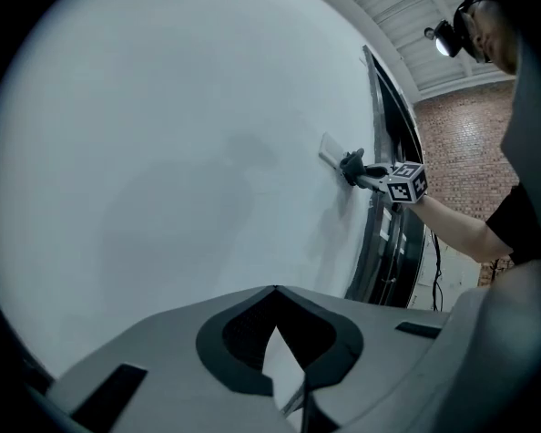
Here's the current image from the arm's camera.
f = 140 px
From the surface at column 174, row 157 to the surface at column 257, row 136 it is 16.4 centimeters.
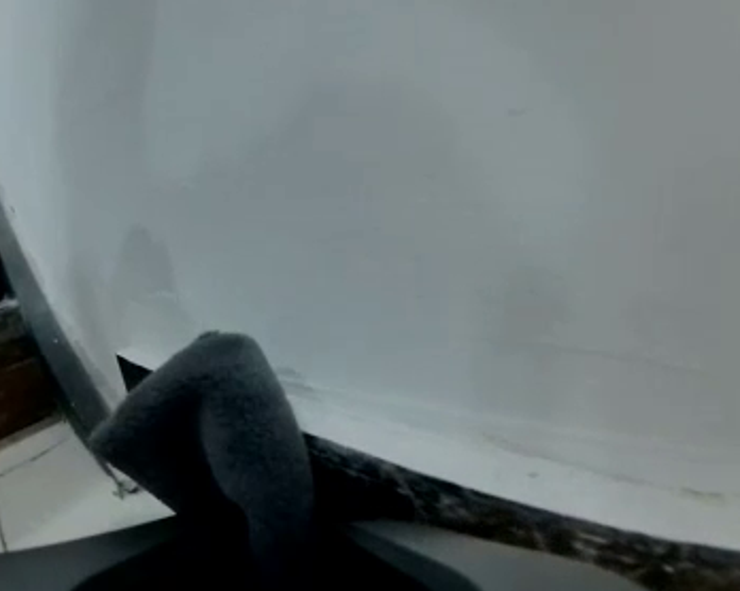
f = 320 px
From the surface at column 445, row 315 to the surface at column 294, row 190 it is 6.8 centimeters.
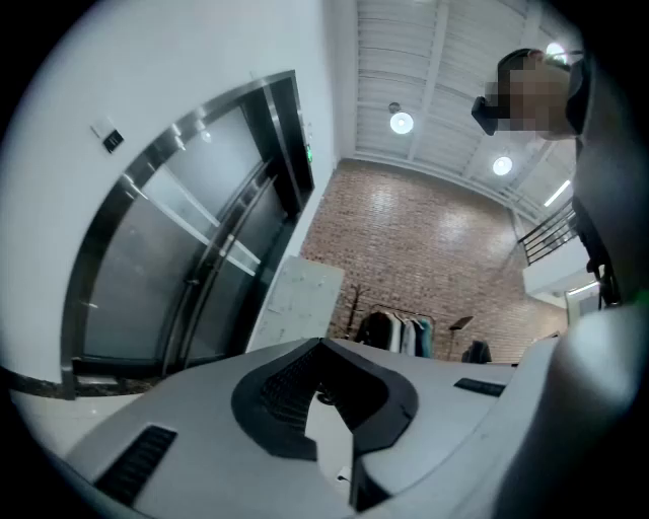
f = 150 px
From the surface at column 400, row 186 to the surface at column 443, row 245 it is 167.2 centimeters.
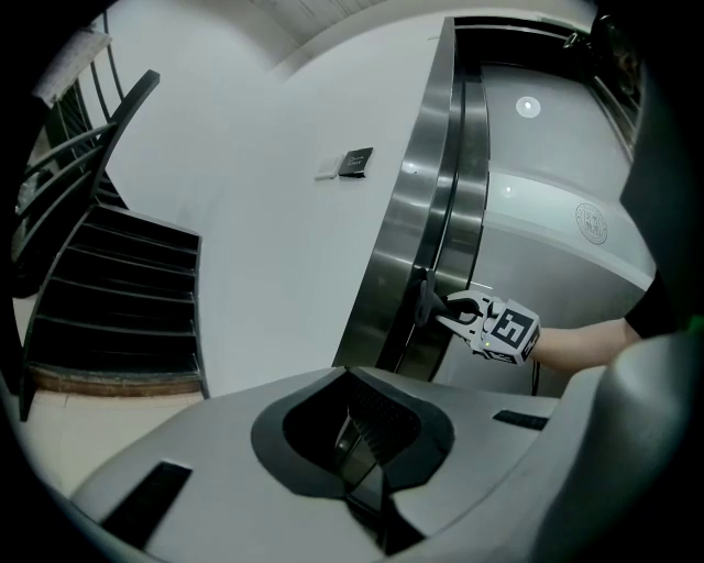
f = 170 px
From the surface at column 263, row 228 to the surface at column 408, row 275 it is 59.1 centimeters.
